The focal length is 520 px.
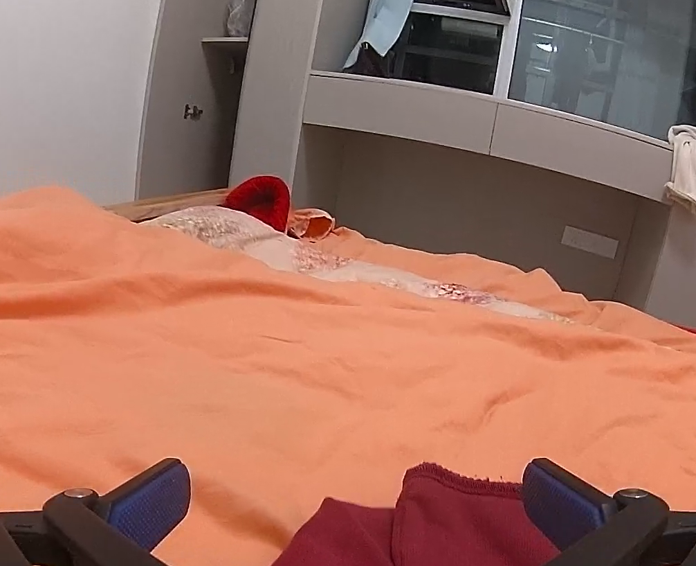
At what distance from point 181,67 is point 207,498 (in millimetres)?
2101

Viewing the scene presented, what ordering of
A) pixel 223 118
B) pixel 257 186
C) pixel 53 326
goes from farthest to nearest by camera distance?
pixel 223 118 > pixel 257 186 > pixel 53 326

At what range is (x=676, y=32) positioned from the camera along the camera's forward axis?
2.11 meters

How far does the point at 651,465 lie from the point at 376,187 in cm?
214.2

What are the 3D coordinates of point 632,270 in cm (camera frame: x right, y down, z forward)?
(118.6, -7.8, 193.6)

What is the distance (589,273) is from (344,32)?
4.957 feet

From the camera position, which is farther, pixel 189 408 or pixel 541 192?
pixel 541 192

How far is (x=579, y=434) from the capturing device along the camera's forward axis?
1.240 ft

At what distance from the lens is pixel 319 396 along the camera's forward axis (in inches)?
14.95

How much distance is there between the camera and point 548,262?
2.23 meters

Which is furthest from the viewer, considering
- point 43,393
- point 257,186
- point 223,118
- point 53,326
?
point 223,118

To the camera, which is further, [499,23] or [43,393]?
[499,23]

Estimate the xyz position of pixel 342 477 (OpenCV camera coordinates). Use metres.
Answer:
(-0.003, 0.111, 0.282)

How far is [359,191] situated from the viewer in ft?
7.96

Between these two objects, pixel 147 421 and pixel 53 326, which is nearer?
pixel 147 421

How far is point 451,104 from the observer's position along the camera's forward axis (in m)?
1.75

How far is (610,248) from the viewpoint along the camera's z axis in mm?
2121

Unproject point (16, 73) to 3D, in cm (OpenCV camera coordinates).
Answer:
(-102.6, -68.3, 127.5)

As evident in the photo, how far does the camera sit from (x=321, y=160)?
7.175 feet

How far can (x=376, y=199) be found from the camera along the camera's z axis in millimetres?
2411

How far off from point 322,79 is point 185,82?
0.61 m

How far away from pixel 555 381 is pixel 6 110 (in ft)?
5.39

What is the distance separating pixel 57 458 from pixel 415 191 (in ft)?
7.30
